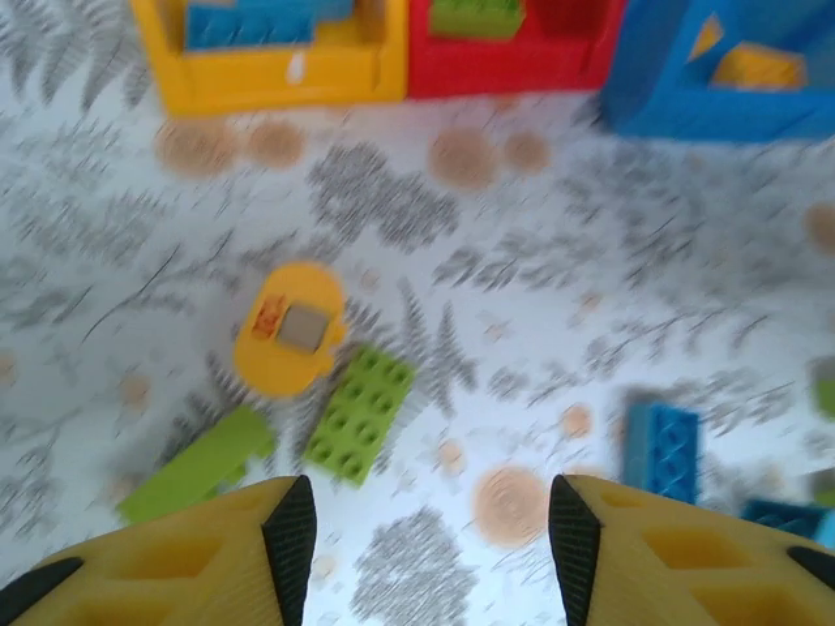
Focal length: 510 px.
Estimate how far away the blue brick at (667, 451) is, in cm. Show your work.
Physical span ~ 3.6 cm
Endpoints: (625, 449), (697, 454)
Apparent span = sqrt((697 - 625)**2 + (454 - 449)**2) = 72 px
Depth = focal length * physical span / apparent span = 510 * 3.6 / 72 = 25.5 cm
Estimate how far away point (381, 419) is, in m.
0.247
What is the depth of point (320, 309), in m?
0.231
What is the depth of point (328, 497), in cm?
24.3
